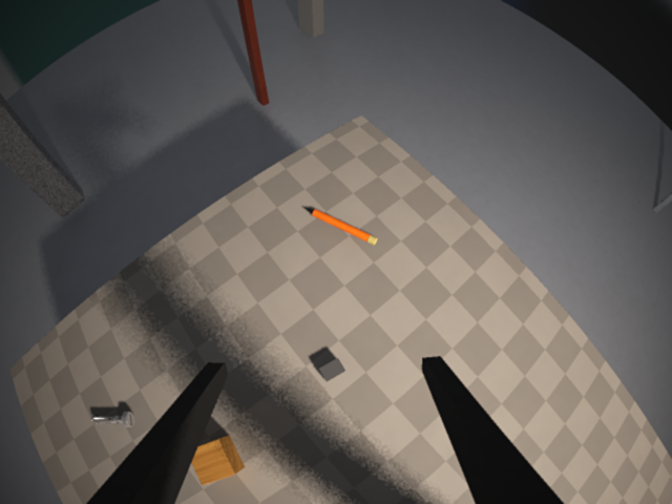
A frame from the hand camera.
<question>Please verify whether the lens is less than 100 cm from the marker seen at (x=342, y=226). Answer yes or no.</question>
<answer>yes</answer>
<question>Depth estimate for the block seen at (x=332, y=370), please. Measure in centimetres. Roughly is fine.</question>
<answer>39 cm</answer>
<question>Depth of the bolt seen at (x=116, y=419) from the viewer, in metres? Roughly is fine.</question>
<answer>0.35 m</answer>
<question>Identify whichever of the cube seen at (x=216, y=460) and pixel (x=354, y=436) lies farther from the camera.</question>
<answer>pixel (x=354, y=436)</answer>
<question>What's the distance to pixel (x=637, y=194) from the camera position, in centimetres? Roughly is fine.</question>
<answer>173 cm</answer>
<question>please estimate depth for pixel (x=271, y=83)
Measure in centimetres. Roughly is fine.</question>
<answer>205 cm</answer>
